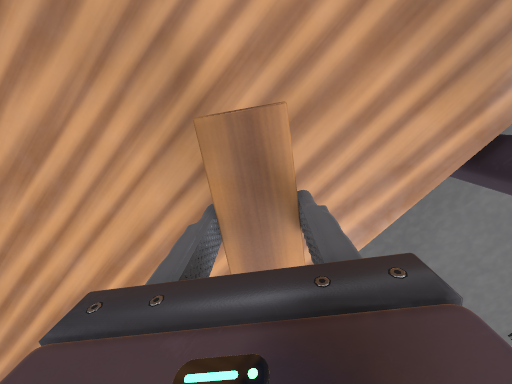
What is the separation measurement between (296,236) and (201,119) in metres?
0.104

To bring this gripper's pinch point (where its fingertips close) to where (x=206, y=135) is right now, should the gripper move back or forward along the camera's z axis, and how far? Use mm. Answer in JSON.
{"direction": "back", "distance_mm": 42}

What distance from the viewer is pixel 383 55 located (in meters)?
0.269

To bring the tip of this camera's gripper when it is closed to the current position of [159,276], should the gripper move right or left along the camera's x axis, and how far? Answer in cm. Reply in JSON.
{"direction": "left", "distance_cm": 4.6}

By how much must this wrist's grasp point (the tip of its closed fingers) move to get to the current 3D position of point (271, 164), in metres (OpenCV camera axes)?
(0.007, -0.033, -0.037)

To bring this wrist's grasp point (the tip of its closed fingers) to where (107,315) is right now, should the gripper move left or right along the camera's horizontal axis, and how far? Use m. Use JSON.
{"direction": "left", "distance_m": 0.047}

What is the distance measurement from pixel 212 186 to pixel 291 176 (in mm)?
54

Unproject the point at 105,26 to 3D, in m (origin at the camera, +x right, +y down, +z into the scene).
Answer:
(-0.183, -0.201, 0.272)

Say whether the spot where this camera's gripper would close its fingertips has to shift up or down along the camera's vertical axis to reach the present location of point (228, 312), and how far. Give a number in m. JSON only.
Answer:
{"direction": "down", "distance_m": 0.017}

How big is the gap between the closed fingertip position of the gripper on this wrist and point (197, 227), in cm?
5.9

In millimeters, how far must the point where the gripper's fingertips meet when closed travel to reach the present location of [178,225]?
210

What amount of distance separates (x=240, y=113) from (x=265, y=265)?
0.113 metres

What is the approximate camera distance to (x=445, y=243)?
1.177 metres

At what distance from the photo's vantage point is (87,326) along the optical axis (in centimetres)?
6.4

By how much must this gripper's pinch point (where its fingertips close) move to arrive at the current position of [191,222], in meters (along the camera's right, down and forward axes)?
(-0.103, 0.032, 0.163)

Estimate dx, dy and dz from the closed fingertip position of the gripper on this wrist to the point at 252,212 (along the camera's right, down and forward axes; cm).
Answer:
(-0.5, -0.1, -2.6)

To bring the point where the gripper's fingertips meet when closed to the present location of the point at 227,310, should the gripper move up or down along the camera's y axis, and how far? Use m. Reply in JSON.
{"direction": "down", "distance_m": 0.017}

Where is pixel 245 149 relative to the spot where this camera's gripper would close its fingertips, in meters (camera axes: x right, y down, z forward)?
(-0.010, -0.043, -0.040)

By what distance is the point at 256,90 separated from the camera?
0.286 m

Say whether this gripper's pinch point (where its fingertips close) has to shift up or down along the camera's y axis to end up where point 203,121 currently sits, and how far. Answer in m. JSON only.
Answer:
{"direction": "up", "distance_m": 0.059}
